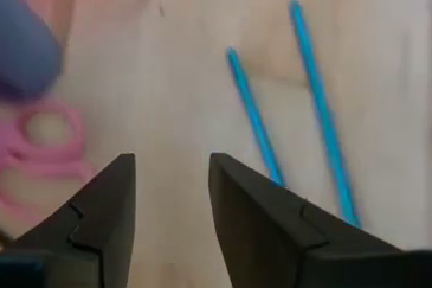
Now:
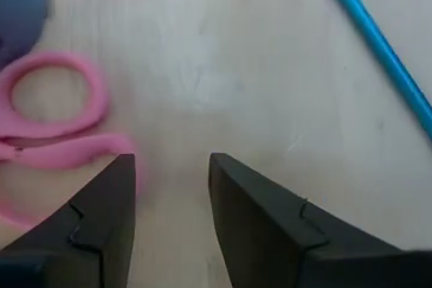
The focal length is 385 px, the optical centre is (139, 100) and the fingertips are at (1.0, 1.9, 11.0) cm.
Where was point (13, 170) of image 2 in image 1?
[16, 174]
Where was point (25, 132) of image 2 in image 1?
[28, 150]
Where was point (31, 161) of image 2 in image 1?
[28, 171]
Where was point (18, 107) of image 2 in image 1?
[26, 134]
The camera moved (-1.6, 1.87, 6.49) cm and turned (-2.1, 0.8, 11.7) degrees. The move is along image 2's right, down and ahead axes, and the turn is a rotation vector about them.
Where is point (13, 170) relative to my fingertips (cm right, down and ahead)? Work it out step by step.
In image 1: (16, 174)
Lens distortion: small, but the parallax is too slight for a reliable depth
Depth by eye ≈ 12.6 cm
Right of the camera = (x - centre x) · depth / focal length = (13 - 139) · 12.6 / 385 = -4.1 cm
Down from the camera = (y - centre y) · depth / focal length = (170 - 100) · 12.6 / 385 = 2.3 cm
From the fingertips = (right, down, depth) - fingertips = (-4.1, 2.3, 12.6) - (1.0, 1.9, 11.0) = (-5.1, 0.4, 1.6) cm
Between the fingers? no
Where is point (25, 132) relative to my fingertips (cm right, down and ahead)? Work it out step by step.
In image 1: (28, 150)
Lens distortion: small
Without the rotation = (28, 150) rotated by (2.1, -0.8, -11.7) degrees = (34, 158)
Disparity in y = 158 - 132 = 26 px
Pixels from centre = 158 - 100 = 58 px
Depth = (focal length · move down - pixels from centre · move ahead) / disparity = (385 · 1.87 - 58 · 6.49) / 26 = (719.95 - 376.42) / 26 = 343.53 / 26 = 13.2 cm
Right of the camera = (x - centre x) · depth / focal length = (25 - 139) · 13.2 / 385 = -3.9 cm
Down from the camera = (y - centre y) · depth / focal length = (132 - 100) · 13.2 / 385 = 1.1 cm
From the fingertips = (right, down, depth) - fingertips = (-3.9, 1.1, 13.2) - (1.0, 1.9, 11.0) = (-4.9, -0.8, 2.2) cm
Between the fingers? no
